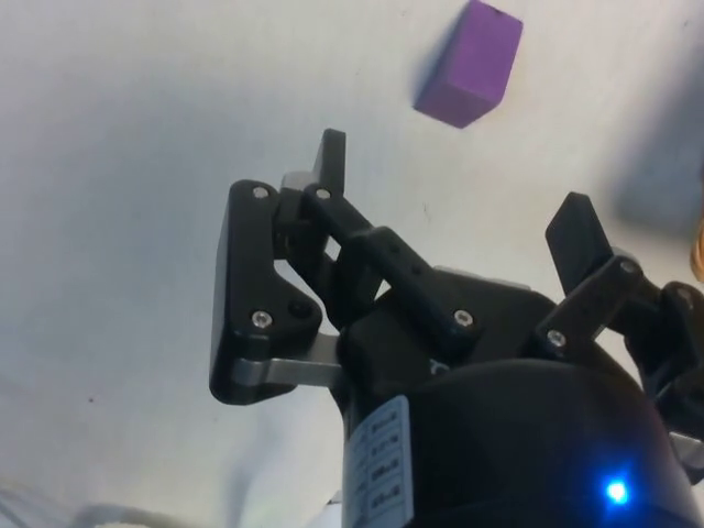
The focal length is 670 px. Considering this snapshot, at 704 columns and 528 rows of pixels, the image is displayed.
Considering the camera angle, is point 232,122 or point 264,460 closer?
point 232,122

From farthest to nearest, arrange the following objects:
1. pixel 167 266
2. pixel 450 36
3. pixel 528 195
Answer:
pixel 167 266 > pixel 528 195 > pixel 450 36

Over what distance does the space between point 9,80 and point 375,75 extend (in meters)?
0.18

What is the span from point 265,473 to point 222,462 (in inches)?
1.37

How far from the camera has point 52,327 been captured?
43.7 centimetres

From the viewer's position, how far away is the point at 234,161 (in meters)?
0.36

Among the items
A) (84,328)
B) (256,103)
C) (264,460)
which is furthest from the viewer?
(264,460)

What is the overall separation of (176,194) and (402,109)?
13.4 cm

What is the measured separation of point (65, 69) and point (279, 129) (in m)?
0.11

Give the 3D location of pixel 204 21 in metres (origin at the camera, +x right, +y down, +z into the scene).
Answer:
(-0.071, -0.120, 0.318)

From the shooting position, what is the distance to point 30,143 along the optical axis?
358 mm

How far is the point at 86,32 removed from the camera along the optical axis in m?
0.32

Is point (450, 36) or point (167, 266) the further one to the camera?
point (167, 266)

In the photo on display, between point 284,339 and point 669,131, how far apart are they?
0.942 ft

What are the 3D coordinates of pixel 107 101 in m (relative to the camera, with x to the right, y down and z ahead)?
(-0.126, -0.089, 0.343)

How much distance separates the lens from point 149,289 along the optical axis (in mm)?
418

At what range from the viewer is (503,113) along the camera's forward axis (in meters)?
0.34

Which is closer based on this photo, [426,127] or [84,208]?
[426,127]

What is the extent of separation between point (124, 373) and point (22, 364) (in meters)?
0.07

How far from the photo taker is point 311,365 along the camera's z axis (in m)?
0.14

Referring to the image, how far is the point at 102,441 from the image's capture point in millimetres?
507

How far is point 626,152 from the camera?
0.36 m

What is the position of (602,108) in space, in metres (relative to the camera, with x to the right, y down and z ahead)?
(0.126, -0.085, 0.342)
